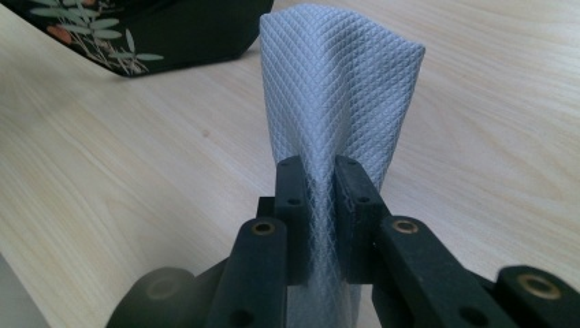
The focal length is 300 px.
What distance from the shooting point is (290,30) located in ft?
0.33

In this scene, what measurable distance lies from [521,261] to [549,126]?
0.292 feet

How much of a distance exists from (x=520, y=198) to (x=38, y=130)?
35.0 centimetres

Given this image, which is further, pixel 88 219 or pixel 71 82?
pixel 71 82

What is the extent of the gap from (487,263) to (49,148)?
312mm

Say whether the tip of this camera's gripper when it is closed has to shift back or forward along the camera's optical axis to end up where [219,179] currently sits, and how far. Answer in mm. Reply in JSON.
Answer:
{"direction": "forward", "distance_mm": 89}

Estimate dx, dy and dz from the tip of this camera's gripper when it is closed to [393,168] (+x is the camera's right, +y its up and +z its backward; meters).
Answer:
(0.056, 0.003, -0.074)

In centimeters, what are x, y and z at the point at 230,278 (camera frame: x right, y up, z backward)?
(-1.1, -2.1, -5.4)

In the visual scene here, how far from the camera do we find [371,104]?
0.10 meters

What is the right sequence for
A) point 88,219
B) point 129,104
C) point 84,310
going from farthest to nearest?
point 129,104 → point 88,219 → point 84,310

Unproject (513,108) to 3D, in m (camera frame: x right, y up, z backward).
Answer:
(0.146, 0.036, -0.192)

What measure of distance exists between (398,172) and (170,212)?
0.15 meters

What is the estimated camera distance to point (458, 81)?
20.6 cm

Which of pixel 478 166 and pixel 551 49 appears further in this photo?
pixel 551 49

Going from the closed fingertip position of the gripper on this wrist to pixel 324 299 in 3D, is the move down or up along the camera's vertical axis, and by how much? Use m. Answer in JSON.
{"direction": "down", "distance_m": 0.029}

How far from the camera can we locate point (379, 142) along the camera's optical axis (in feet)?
0.32

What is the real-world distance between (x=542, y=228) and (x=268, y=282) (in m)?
0.18

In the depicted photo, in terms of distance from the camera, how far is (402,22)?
235mm

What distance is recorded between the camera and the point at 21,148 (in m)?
0.24

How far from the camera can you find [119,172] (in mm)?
215

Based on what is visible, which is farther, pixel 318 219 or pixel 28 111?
pixel 28 111

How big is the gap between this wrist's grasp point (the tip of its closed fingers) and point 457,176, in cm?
11.4

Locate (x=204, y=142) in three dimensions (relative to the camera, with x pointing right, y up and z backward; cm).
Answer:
(-6.1, 1.5, -21.5)

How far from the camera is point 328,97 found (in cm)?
8.9

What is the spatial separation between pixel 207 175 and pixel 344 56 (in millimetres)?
137

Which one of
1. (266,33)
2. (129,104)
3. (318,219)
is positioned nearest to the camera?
(318,219)

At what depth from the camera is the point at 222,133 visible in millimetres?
216
